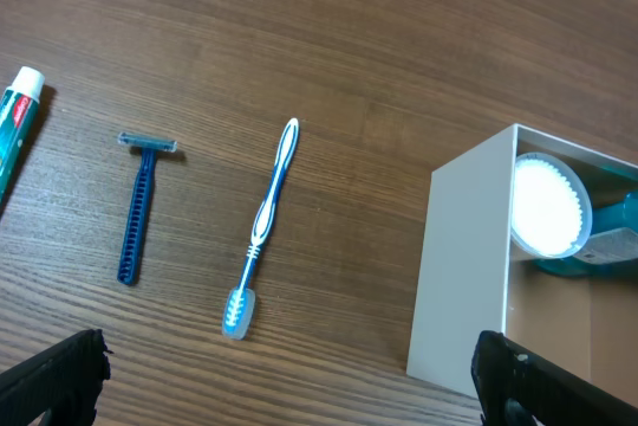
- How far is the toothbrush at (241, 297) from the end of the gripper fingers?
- Approx. 18.6 centimetres
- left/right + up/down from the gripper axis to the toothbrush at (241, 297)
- 3.5 centimetres to the left, 10.3 centimetres down
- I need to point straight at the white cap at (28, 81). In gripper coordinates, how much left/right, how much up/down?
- 19.4 centimetres to the left, 3.7 centimetres up
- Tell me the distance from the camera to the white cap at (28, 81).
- Approx. 28.1 centimetres
